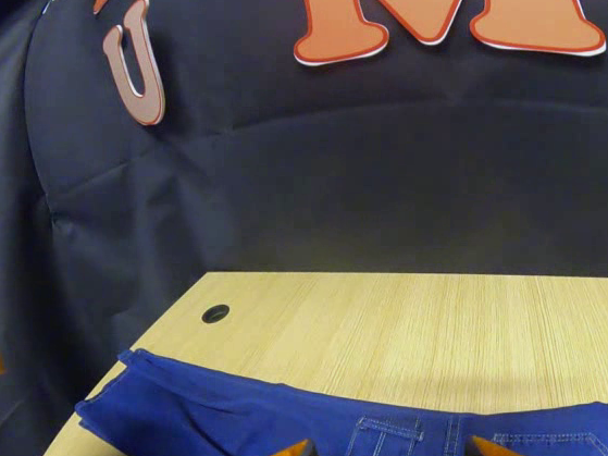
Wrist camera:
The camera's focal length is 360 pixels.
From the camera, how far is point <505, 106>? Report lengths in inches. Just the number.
13.0
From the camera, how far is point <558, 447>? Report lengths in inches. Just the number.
6.5
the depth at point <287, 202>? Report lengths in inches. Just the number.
21.8
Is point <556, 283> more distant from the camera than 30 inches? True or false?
False.
